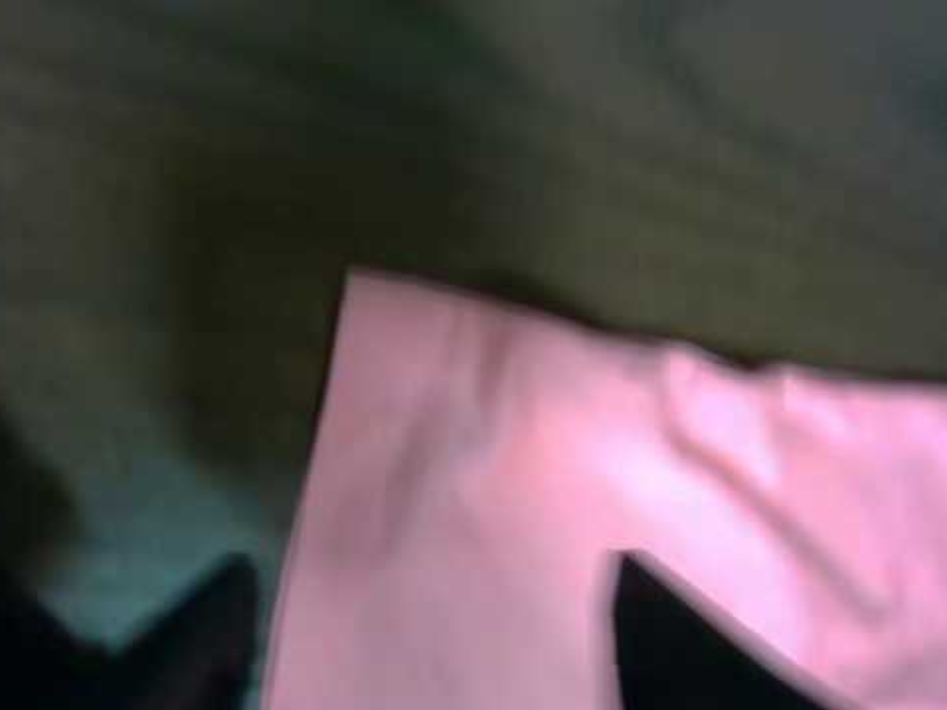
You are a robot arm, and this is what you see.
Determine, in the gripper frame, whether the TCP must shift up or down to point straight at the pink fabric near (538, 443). Down.
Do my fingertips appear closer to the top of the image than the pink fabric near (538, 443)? No.
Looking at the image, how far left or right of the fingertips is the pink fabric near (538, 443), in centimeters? Right: 3.4cm.
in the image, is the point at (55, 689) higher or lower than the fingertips Lower.
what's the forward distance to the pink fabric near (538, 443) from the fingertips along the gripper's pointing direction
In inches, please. 3.3in.
